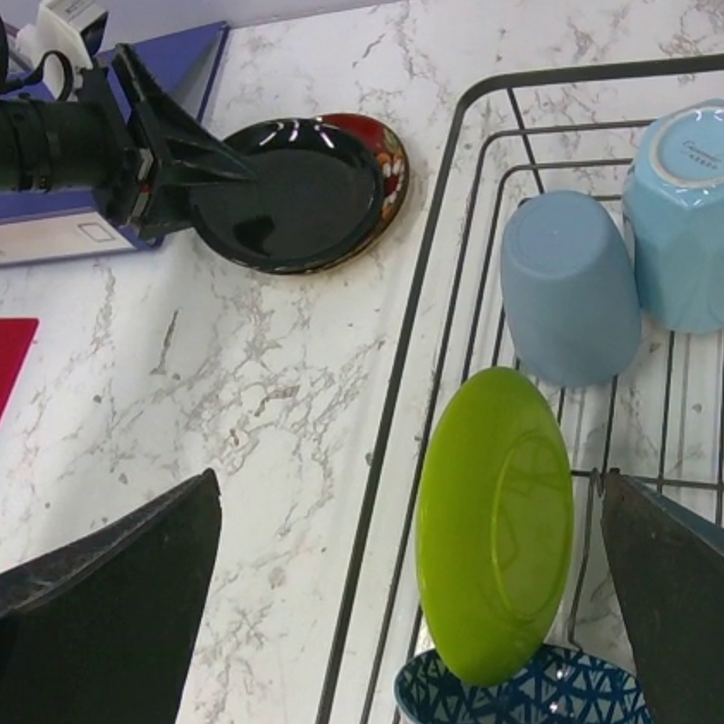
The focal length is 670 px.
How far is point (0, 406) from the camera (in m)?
0.602
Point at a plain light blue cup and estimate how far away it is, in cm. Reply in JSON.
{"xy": [705, 190], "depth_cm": 30.1}
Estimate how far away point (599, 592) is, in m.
0.378
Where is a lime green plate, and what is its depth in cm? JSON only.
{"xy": [496, 496], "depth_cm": 29.7}
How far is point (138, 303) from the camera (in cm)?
59.2
